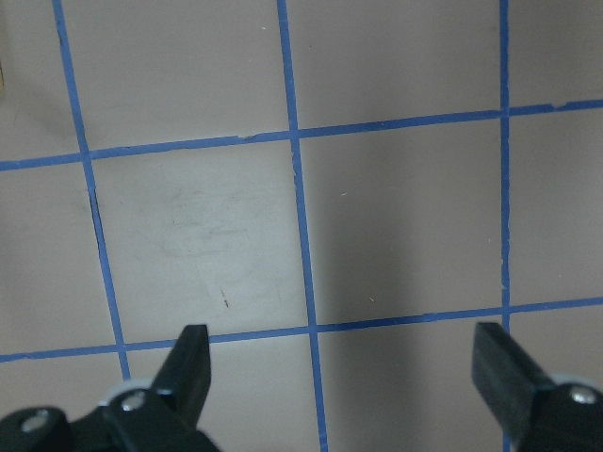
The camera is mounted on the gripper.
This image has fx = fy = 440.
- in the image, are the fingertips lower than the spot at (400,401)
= no
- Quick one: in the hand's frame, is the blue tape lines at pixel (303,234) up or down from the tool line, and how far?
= 4.9 cm down
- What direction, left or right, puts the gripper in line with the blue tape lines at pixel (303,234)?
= left
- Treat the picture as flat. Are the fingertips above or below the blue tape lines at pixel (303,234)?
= below
